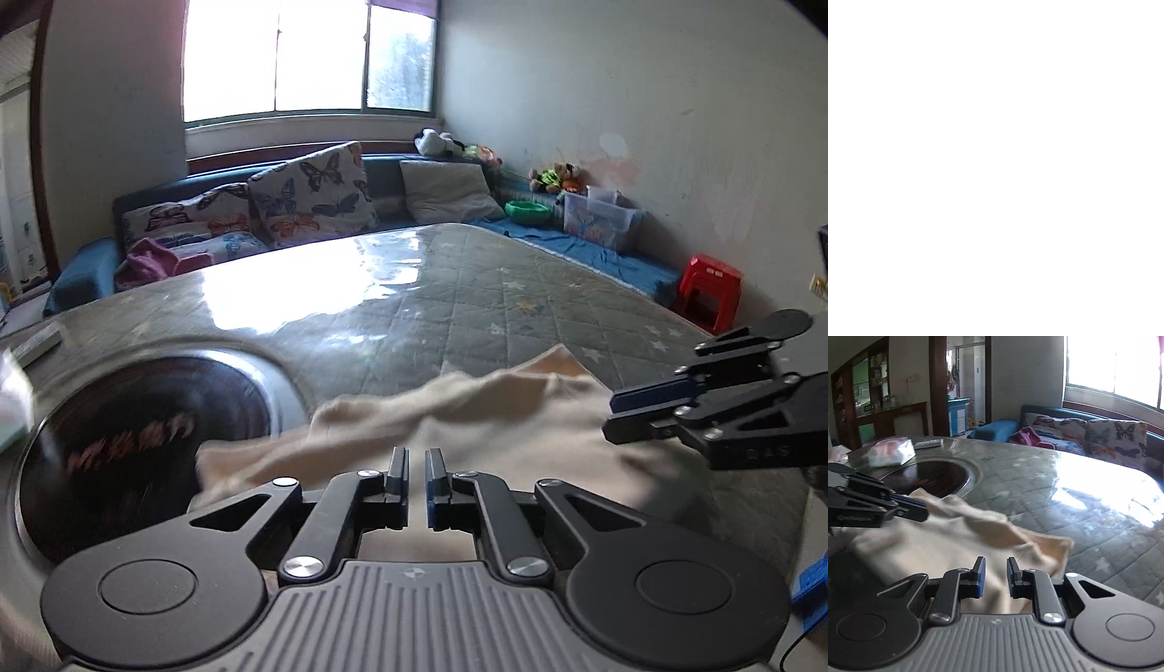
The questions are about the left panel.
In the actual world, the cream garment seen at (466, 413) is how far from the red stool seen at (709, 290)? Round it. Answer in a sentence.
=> The distance is about 1.8m.
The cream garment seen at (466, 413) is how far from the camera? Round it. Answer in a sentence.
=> The depth is 0.2m.
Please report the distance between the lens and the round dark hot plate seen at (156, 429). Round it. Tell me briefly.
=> Estimated at 0.2m.
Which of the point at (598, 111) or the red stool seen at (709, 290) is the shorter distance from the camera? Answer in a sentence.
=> The red stool seen at (709, 290) is the nearer one.
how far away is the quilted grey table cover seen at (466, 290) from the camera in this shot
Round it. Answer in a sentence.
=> The camera is 0.4m from the quilted grey table cover seen at (466, 290).
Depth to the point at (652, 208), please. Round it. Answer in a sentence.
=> That's 1.7m.
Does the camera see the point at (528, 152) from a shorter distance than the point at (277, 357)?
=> no
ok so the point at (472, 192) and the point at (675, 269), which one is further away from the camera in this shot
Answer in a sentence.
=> The farther one is the point at (472, 192).
